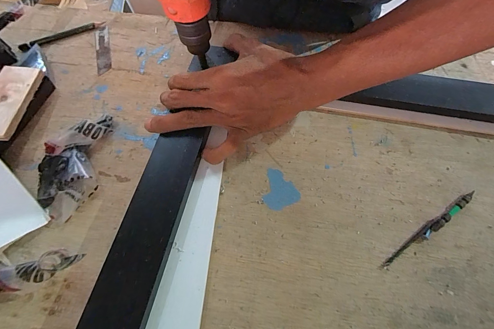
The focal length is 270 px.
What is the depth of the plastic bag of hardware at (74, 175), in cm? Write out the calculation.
Opposite edges: (84, 120), (58, 223)
True span ≈ 10.7 cm
Apparent span = √((84 - 58)² + (223 - 120)²) = 106 px
Depth = focal length · true span / apparent span = 270 · 10.7 / 106 = 27.3 cm
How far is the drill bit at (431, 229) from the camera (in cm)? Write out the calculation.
Opposite edges: (381, 267), (474, 192)
True span ≈ 11.1 cm
Apparent span = √((474 - 381)² + (267 - 192)²) = 119 px
Depth = focal length · true span / apparent span = 270 · 11.1 / 119 = 25.2 cm
